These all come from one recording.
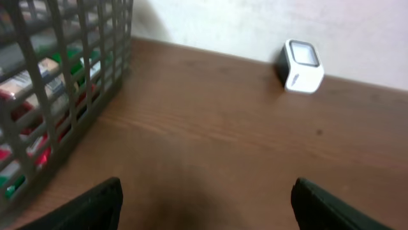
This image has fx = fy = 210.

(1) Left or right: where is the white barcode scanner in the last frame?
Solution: Right
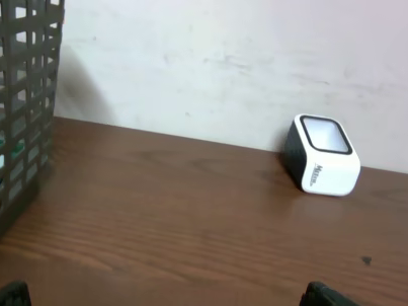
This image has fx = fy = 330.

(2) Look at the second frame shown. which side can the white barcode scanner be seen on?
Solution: Right
